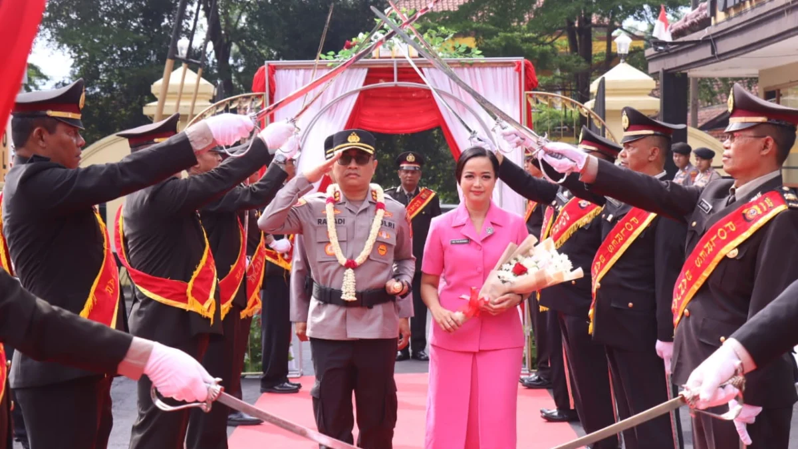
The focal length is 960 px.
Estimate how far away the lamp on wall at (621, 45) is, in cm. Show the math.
Edge pixels: (628, 35), (620, 61)
True span: about 35.2 cm
Apparent span = sqrt((628 - 620)^2 + (61 - 35)^2) = 27 px
Depth = focal length * true span / apparent span = 960 * 35.2 / 27 = 1251.6 cm
